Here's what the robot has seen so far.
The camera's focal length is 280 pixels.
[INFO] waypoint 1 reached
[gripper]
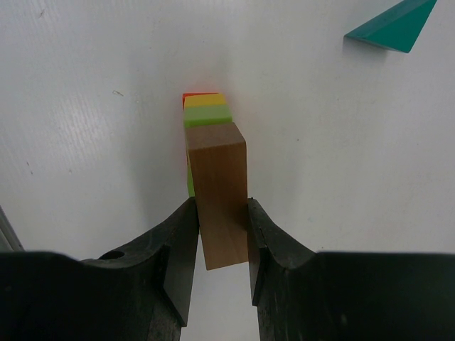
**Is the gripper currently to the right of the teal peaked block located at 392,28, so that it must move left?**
no

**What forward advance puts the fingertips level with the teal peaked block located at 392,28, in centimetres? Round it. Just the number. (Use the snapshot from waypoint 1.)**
9

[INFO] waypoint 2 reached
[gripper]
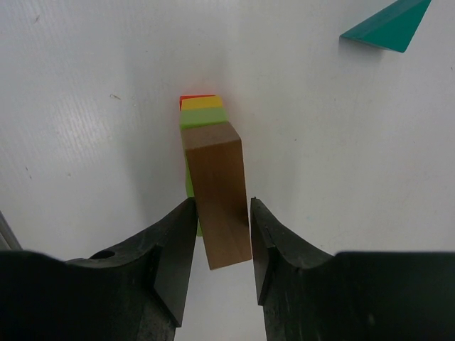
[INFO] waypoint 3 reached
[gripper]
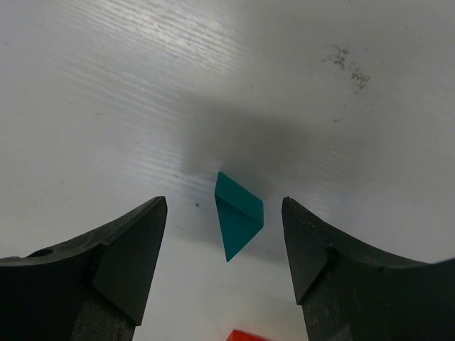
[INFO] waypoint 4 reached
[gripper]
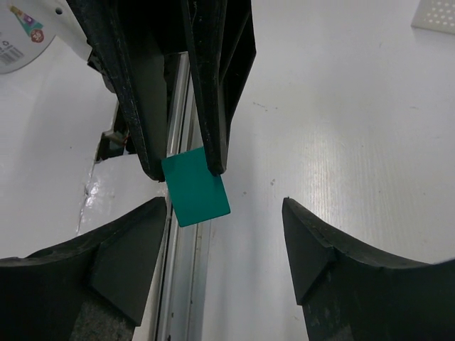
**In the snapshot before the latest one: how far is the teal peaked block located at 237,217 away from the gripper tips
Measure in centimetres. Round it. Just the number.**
1

